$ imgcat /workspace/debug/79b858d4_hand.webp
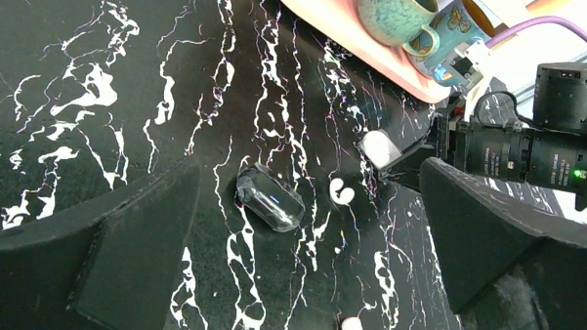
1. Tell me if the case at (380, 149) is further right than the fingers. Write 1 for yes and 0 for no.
1
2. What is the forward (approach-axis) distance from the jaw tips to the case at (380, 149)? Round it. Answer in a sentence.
The remaining forward travel before the fingers are even with the case at (380, 149) is 18 cm.
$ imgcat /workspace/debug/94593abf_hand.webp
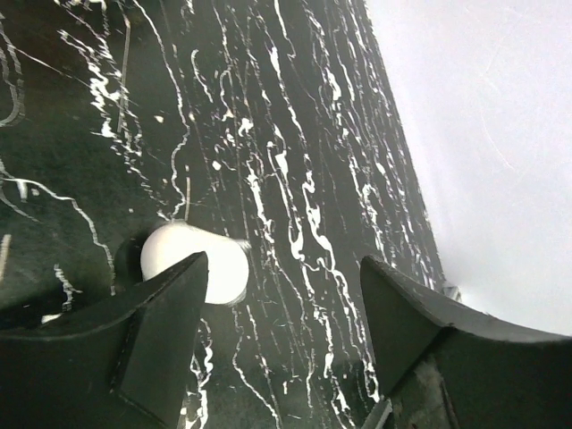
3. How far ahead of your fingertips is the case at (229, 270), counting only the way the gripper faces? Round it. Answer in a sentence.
To be level with the case at (229, 270), the gripper must still advance 3 cm.
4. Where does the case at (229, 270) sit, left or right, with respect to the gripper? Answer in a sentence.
The side of the gripper that the case at (229, 270) is on is the left.
